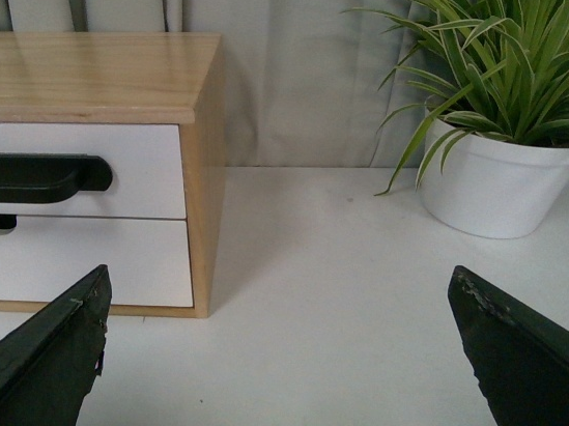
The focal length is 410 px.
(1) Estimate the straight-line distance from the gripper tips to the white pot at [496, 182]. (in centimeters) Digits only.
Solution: 44.9
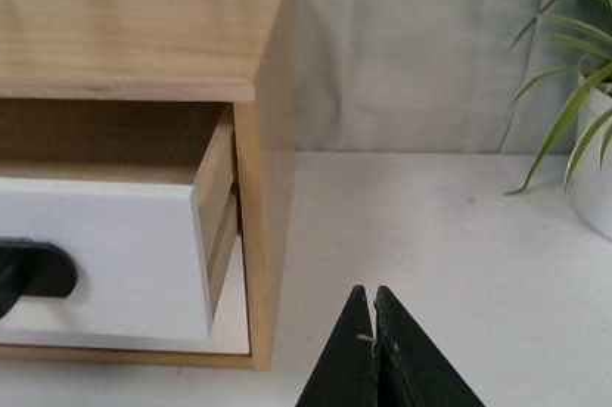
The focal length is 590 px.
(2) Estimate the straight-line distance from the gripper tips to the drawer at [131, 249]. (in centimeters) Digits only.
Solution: 15.7
